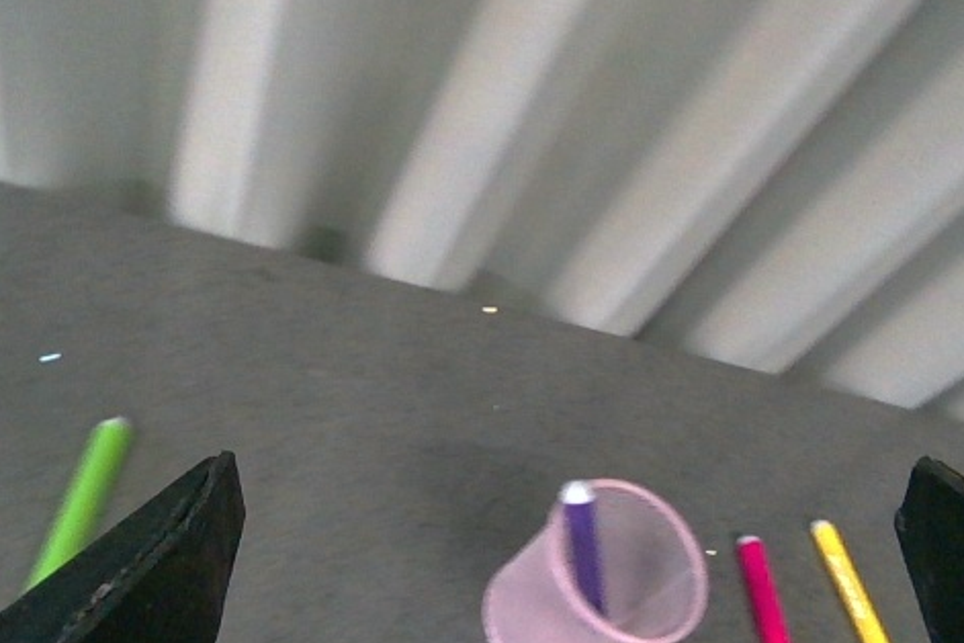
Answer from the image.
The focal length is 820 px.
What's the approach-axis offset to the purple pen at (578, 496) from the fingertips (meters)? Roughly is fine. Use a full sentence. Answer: Only counting the approach direction, the purple pen at (578, 496) is forward of the fingertip plane by 0.23 m.
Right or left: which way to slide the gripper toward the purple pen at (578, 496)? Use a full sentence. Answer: To line up with the purple pen at (578, 496), the gripper must shift right.
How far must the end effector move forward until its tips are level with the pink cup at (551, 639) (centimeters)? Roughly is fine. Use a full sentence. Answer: For the fingertips to be even with the pink cup at (551, 639), the arm must advance 20 cm.
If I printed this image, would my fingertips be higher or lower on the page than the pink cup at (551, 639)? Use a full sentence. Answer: The fingertips are higher in the image.
